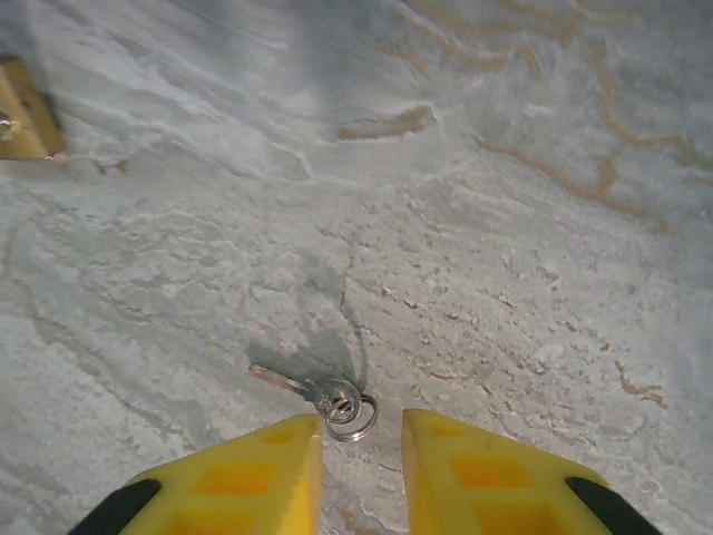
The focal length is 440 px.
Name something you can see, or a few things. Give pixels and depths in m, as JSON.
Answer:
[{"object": "small silvery key", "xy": [315, 389], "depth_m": 0.125}]

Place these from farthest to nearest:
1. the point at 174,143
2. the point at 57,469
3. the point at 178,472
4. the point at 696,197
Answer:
the point at 57,469 → the point at 174,143 → the point at 696,197 → the point at 178,472

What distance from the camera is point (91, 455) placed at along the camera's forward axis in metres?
0.149

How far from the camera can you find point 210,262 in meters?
0.125

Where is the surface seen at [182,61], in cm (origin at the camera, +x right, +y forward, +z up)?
(-4.7, 11.6, 5.6)

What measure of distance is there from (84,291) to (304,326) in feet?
0.242

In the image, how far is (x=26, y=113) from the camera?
4.46 inches

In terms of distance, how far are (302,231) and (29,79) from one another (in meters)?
0.082

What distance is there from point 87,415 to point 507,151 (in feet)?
0.508

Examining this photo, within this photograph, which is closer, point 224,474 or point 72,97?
point 224,474

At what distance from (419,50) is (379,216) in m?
0.041

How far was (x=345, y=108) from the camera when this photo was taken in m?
0.109

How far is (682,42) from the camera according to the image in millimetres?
92

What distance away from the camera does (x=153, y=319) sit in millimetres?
133

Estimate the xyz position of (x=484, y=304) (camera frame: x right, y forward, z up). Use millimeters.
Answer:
(32, 111, -9)

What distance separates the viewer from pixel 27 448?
15.4 centimetres

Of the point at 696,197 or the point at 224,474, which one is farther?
the point at 696,197

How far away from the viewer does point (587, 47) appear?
0.096 meters
